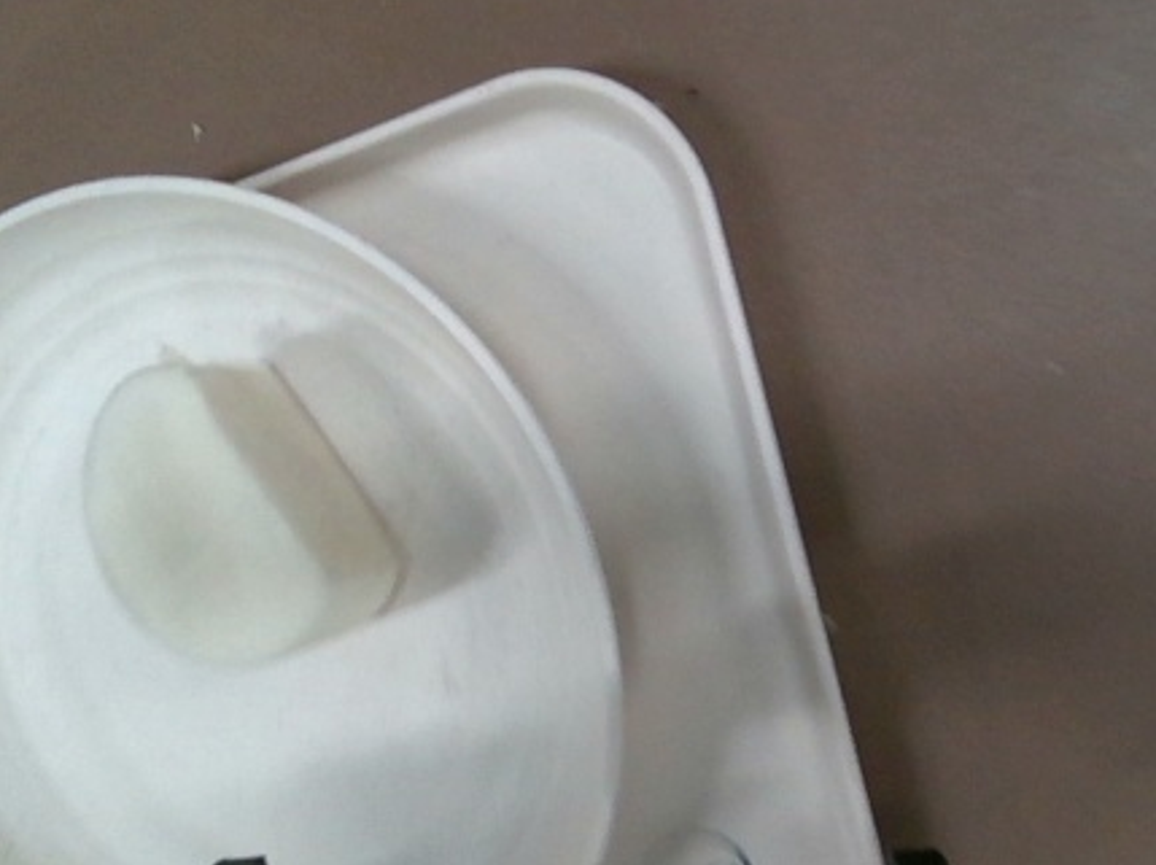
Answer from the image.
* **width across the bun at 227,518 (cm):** 5.7
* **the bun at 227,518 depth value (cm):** 22.3
